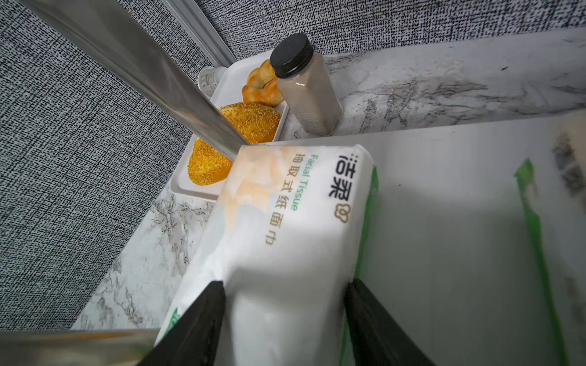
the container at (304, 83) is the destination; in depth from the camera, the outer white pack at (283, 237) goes farther
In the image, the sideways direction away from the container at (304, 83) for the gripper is left.
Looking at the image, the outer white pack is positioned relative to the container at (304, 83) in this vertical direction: down.
